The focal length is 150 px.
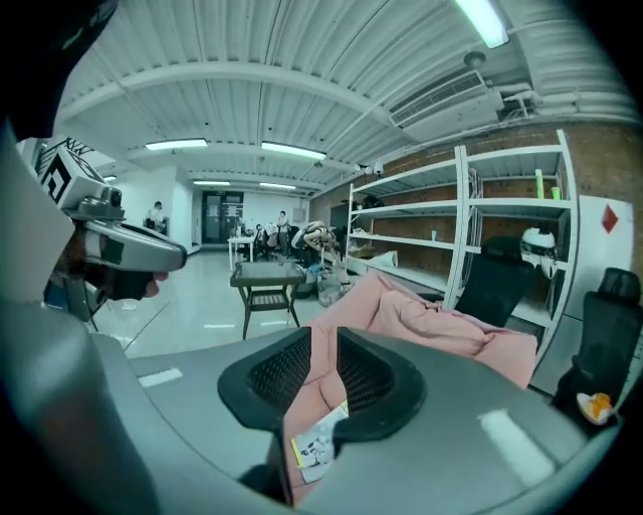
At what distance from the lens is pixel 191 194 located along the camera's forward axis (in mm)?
4271

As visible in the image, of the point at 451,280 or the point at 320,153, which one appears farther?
the point at 320,153

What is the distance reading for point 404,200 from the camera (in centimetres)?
235.6

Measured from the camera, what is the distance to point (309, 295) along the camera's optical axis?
236.8 centimetres

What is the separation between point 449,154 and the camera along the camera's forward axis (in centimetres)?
155.3

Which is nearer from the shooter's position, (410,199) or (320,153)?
(410,199)

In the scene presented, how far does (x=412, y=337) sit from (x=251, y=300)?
1.401 meters

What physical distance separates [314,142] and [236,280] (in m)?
3.018

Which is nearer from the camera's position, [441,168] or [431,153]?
[441,168]

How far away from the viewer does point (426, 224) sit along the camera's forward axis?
2.019m

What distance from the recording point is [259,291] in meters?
1.566

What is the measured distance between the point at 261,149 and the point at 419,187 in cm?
321.6

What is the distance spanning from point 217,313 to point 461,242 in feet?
9.505

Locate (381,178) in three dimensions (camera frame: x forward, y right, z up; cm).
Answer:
(245.6, 102.1, 135.7)

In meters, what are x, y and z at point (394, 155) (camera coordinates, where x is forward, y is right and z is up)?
(2.399, 1.314, 1.855)

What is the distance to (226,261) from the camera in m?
4.100

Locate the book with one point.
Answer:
(319,444)

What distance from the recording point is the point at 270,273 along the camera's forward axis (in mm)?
1302
